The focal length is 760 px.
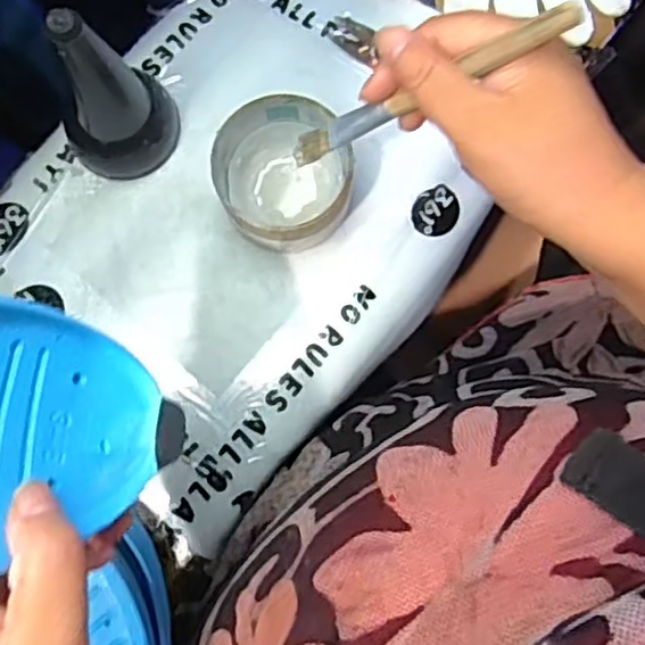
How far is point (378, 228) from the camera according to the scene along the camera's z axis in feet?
1.55

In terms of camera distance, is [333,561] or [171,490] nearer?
[333,561]

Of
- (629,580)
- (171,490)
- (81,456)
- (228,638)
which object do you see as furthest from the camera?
(171,490)

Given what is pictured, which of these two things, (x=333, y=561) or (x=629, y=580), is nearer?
(x=629, y=580)

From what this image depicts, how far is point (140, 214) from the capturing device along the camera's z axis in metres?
0.47

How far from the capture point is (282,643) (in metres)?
0.30

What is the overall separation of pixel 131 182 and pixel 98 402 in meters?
0.21

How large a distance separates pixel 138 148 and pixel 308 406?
18.7cm

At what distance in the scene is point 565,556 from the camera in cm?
27.0

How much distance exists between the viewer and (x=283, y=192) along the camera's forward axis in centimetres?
45.3

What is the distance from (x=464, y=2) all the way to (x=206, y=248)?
9.50 inches

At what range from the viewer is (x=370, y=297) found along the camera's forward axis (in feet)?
1.53

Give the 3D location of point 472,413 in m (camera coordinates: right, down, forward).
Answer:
(0.066, 0.038, 0.342)

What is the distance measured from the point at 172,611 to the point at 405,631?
21.3 cm

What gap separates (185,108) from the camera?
0.48 m

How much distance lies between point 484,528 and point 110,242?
0.29 metres

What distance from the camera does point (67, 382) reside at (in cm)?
29.1

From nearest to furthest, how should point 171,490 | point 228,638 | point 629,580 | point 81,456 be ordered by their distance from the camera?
point 629,580
point 81,456
point 228,638
point 171,490

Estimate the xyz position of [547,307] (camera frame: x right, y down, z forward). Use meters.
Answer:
(0.156, -0.011, 0.528)

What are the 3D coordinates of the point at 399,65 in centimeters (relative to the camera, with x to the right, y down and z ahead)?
(3.2, -10.6, 30.1)

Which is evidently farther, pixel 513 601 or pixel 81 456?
pixel 81 456

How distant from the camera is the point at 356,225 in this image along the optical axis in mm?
474

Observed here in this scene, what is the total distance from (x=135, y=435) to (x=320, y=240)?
0.660 feet
